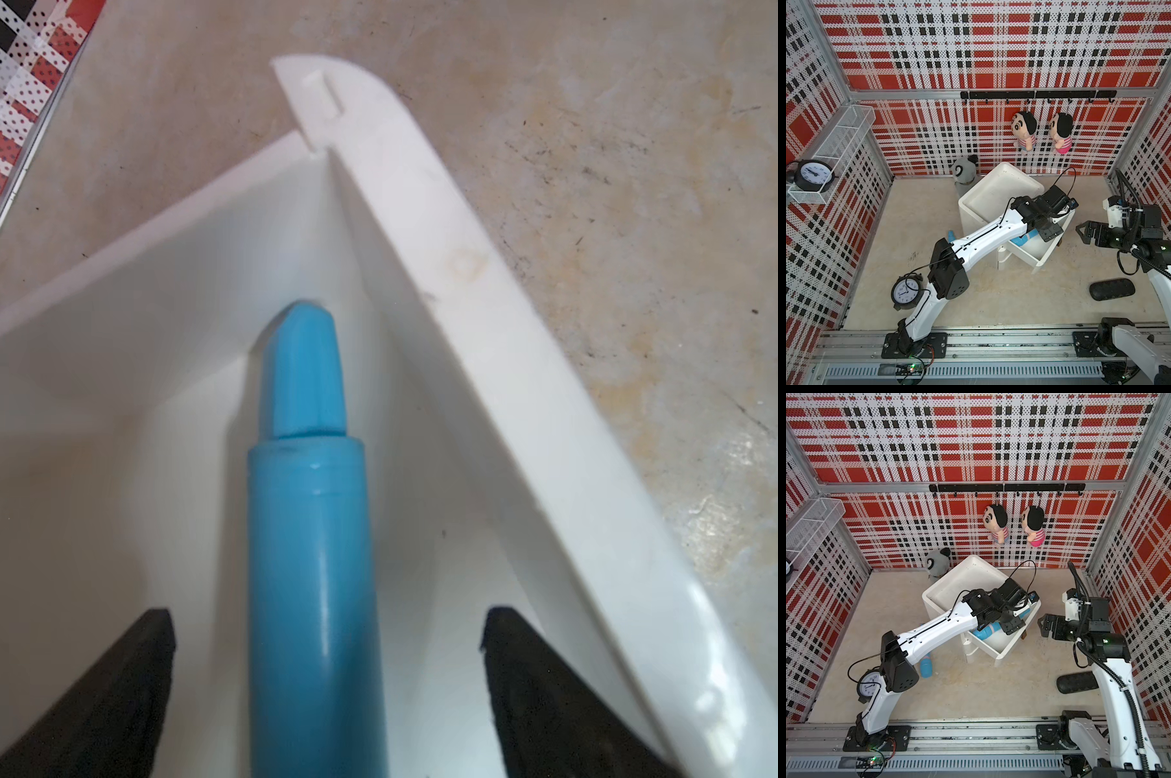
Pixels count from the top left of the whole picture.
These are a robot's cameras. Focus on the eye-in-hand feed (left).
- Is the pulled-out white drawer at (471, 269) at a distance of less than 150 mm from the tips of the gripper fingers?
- Yes.
